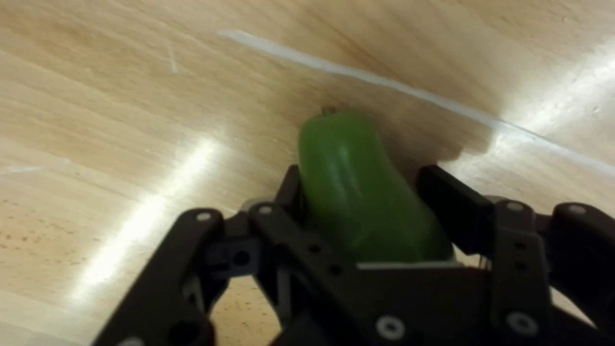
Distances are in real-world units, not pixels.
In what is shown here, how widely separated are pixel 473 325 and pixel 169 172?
0.138 m

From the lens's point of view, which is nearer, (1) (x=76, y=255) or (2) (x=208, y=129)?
(2) (x=208, y=129)

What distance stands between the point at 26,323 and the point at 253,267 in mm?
223

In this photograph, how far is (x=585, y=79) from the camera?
12.5cm

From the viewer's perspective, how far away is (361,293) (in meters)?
0.076

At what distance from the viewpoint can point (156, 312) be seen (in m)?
0.078

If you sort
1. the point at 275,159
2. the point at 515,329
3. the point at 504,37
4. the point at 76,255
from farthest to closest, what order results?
the point at 76,255
the point at 275,159
the point at 504,37
the point at 515,329

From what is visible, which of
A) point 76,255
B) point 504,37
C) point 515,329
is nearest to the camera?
point 515,329

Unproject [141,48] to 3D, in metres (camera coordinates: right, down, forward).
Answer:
(-0.064, -0.049, 0.136)

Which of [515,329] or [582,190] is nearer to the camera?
[515,329]

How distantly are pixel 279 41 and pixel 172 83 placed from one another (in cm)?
4.7

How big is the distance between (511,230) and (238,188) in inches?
4.39

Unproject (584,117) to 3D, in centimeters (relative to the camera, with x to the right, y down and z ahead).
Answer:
(10.3, -2.1, 13.2)

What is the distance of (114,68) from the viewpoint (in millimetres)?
141

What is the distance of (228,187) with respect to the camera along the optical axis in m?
0.165

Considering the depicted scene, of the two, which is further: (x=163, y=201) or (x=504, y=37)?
(x=163, y=201)

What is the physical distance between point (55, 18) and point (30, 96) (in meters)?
0.040

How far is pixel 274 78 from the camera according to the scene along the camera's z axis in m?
0.136

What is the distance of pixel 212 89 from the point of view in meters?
0.141

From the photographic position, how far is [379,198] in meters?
0.120

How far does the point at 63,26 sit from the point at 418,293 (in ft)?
0.508

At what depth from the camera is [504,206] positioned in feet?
0.382

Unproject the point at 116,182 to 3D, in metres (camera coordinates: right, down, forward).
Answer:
(-0.093, 0.004, 0.171)
